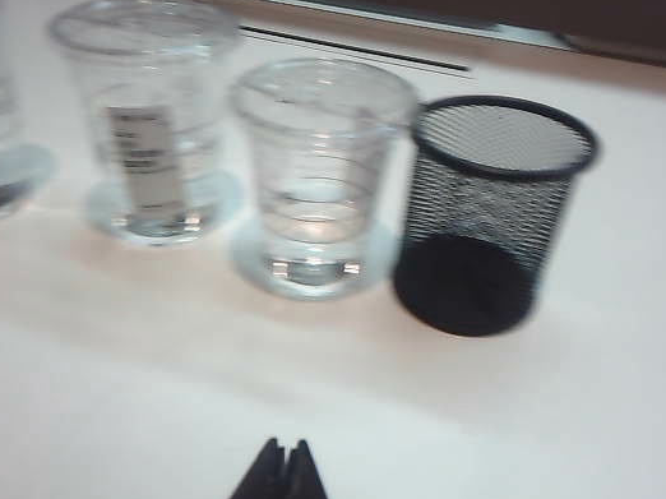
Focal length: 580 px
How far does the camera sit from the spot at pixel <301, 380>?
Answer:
27.3 centimetres
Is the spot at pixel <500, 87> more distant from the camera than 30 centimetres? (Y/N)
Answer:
Y
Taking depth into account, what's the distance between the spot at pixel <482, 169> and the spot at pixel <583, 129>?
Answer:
6.4 centimetres
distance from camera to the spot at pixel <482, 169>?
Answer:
25.0 centimetres
